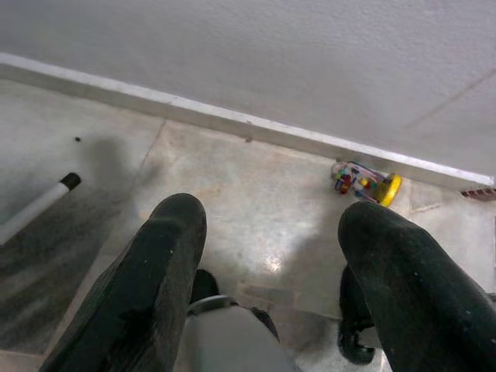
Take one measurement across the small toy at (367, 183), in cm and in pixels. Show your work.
True span ≈ 13.4 cm
Endpoints: (332, 173), (397, 192)
Span in pixels = √((397 − 332)² + (192 − 173)²) = 68 px
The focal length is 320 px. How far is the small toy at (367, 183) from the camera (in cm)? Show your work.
Distance = focal length × true span / span in pixels = 320 × 13.4 / 68 = 63.1 cm
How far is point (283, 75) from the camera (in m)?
0.418
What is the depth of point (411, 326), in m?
0.065
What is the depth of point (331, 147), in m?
0.616
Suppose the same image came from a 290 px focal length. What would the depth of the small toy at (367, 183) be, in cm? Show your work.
Distance = focal length × true span / span in pixels = 290 × 13.4 / 68 = 57.1 cm
